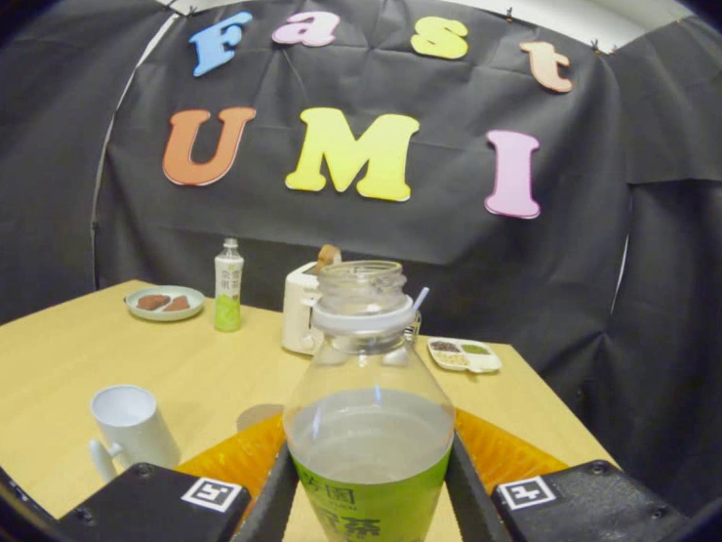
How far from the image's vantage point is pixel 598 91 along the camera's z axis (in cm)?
65.5

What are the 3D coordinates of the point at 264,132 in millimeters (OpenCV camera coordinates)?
(-276, -453, 784)

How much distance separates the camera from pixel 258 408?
15.03 inches

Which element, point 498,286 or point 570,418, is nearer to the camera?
point 570,418

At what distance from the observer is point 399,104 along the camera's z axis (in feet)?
2.508

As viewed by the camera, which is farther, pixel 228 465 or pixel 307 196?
pixel 307 196

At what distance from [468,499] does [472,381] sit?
51.7 cm

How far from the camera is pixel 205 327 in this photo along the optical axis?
628 millimetres

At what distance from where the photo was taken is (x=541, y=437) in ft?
1.129

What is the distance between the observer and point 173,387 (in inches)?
14.84

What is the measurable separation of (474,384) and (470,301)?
339mm

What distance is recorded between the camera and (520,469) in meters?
0.073

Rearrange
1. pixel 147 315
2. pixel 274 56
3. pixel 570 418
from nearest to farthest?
pixel 570 418, pixel 147 315, pixel 274 56

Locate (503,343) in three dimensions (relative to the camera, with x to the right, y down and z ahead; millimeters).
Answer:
(411, 237, 819)

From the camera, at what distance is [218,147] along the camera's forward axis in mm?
793

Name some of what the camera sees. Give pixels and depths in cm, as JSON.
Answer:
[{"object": "uncapped bottle", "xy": [370, 431], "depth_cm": 8.7}, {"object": "orange coaster", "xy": [238, 455], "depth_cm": 9.0}, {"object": "white cup", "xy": [133, 426], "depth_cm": 18.6}]

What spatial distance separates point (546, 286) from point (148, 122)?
4.683ft

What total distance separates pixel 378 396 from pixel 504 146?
0.887 metres
